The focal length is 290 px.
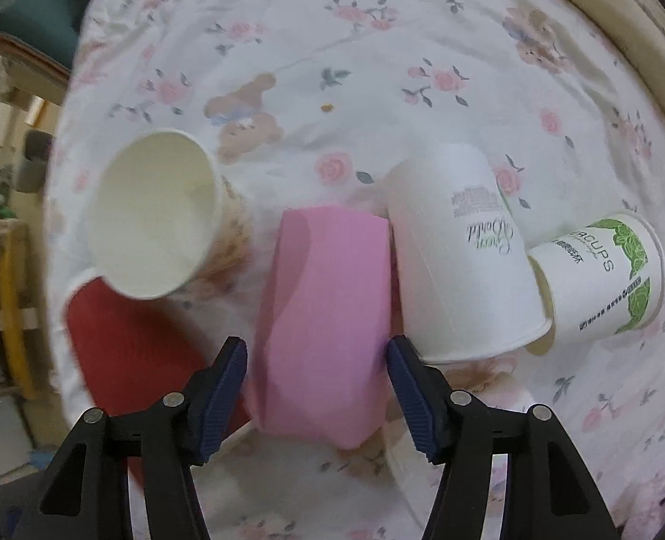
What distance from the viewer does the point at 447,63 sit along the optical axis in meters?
0.15

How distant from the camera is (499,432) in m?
0.06

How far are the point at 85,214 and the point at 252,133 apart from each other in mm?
142

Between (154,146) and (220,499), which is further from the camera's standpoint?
(220,499)

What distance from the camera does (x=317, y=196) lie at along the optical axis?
0.523ft

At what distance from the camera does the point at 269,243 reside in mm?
163

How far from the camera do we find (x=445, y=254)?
0.10 metres

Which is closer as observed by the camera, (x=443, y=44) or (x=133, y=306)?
(x=133, y=306)

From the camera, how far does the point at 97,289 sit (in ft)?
0.40

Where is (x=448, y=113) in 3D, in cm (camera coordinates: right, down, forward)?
(7.3, -9.6, 15.2)

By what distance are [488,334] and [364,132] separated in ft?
0.42

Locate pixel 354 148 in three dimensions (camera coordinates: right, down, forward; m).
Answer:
(0.013, -0.069, 0.157)

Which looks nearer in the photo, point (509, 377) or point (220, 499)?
point (509, 377)

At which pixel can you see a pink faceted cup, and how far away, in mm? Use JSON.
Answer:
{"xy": [323, 322], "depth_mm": 107}

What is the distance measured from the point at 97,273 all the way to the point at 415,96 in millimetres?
219

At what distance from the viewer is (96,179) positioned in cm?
16.1

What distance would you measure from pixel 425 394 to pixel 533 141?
17.5 cm

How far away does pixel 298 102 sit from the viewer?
16.1cm
